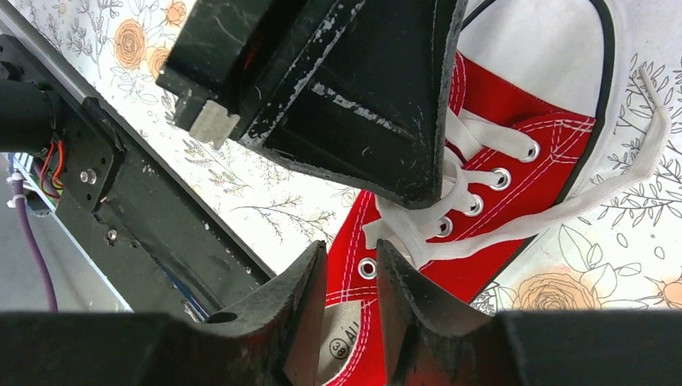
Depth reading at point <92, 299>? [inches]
14.2 inches.
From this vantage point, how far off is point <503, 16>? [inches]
5.9 inches.
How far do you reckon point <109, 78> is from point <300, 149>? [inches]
11.8 inches.
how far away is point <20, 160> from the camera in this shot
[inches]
15.7 inches.
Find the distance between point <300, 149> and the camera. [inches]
4.2 inches.
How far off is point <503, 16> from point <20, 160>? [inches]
18.6 inches.
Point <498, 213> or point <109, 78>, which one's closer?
Point <498, 213>.
